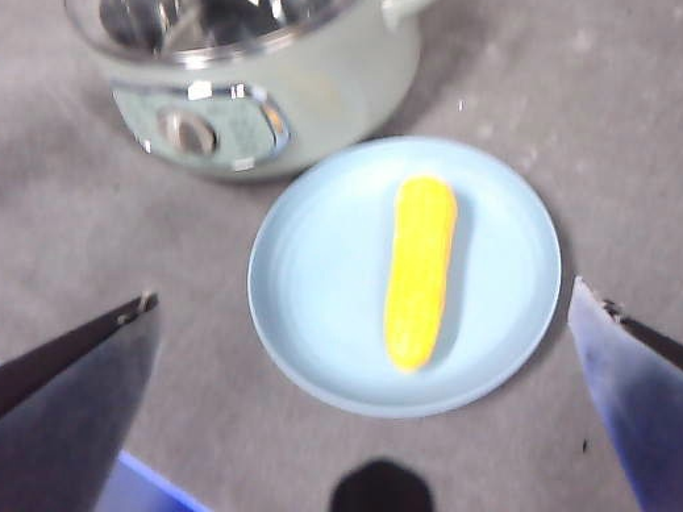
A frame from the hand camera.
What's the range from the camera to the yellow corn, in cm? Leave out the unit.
36.6

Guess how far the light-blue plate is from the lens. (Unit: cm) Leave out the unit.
40.3

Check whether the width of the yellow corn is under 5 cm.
yes

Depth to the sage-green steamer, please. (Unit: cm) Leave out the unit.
38.0

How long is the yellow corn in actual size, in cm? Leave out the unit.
12.8

